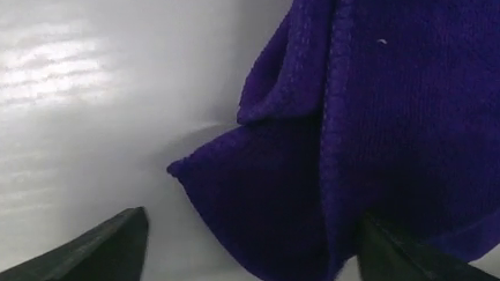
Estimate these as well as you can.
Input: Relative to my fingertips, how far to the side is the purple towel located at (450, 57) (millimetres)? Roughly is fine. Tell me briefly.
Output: Best guess: 63 mm right.
